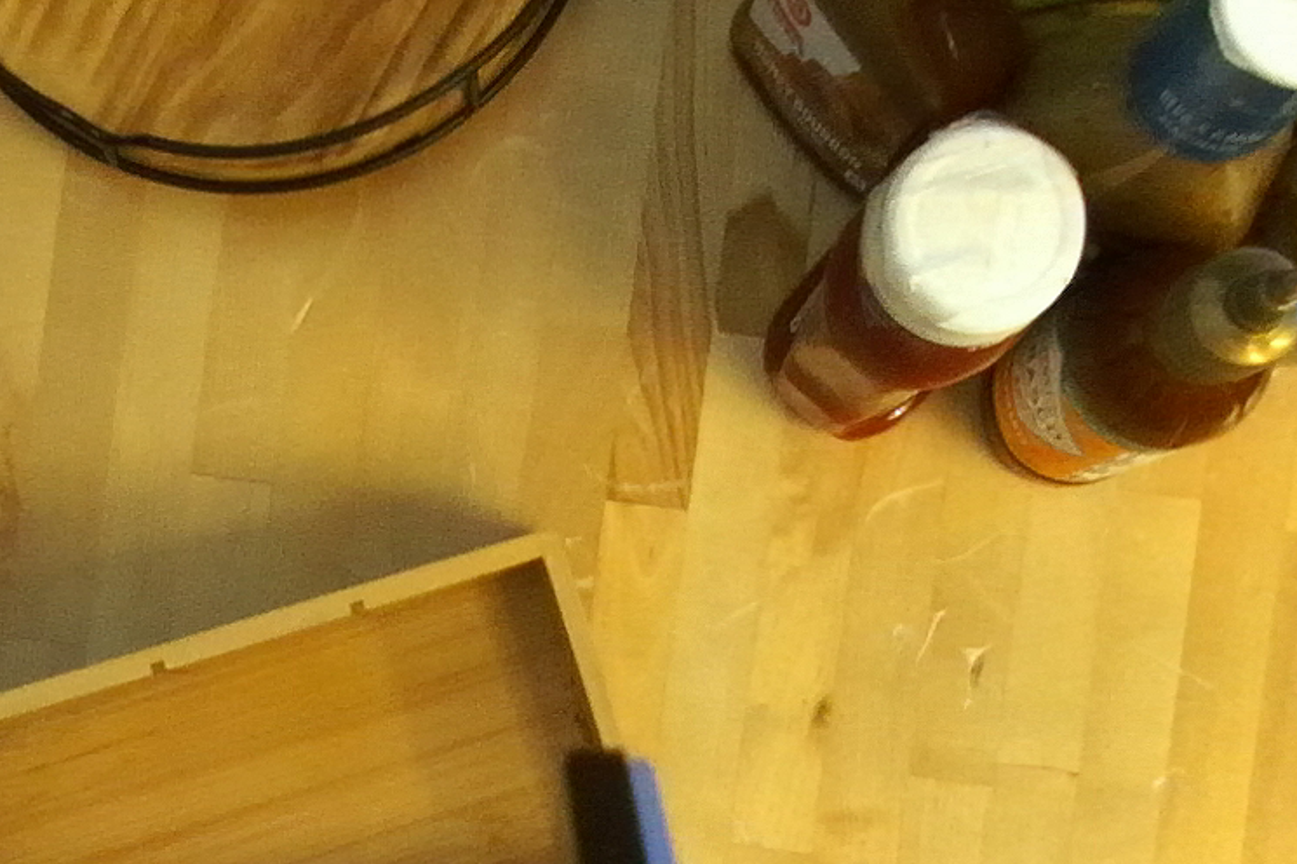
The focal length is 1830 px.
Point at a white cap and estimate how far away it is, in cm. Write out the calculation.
Pixel: (975, 209)
Opposite edges: (893, 315), (1056, 152)
Size in pixels = √((1056 - 893)² + (315 - 152)²) = 231 px
Physical size ≈ 5.8 cm
Distance from the camera = focal length × physical size / size in pixels = 1830 × 5.8 / 231 = 45.9 cm
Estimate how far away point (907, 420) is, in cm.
61.2
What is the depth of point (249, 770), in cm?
61.2
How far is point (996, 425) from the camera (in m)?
0.608
